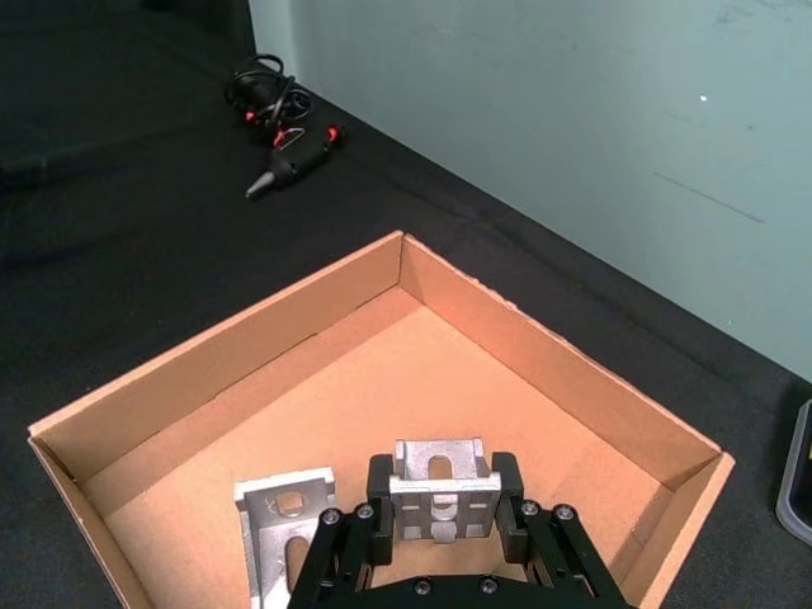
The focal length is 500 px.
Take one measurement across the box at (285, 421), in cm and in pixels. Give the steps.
Physical span: about 26.4 cm
Opposite edges: (38, 421), (681, 421)
Span in the image = 681 - 38 = 643 px
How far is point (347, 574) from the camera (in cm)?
11.9
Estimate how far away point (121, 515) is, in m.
0.203
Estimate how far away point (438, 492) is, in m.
0.147
